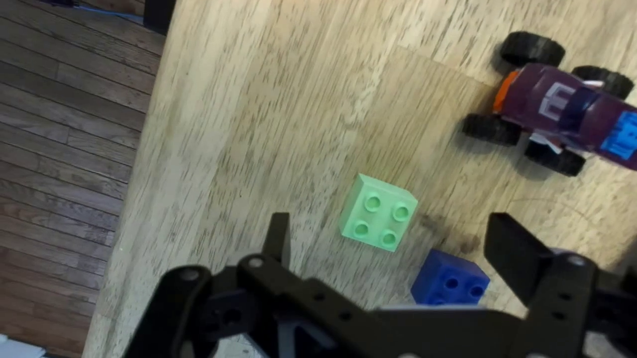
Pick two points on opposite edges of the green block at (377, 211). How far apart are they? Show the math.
Real size ≈ 3.4 cm
Opposite edges: (366, 243), (388, 183)
Apparent size = sqrt((388 - 366)^2 + (243 - 183)^2) = 64 px
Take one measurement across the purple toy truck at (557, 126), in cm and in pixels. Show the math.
Real size ≈ 5.2 cm
Opposite edges: (542, 165), (582, 66)
Apparent size = sqrt((582 - 542)^2 + (165 - 66)^2) = 107 px
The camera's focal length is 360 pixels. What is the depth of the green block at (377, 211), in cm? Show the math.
Distance = focal length * real size / apparent size = 360 * 3.4 / 64 = 19.1 cm
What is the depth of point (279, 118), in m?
0.193
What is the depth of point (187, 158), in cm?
19.7
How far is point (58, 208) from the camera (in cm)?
117.1
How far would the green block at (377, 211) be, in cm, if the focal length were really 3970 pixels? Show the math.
Distance = focal length * real size / apparent size = 3970 * 3.4 / 64 = 210.9 cm
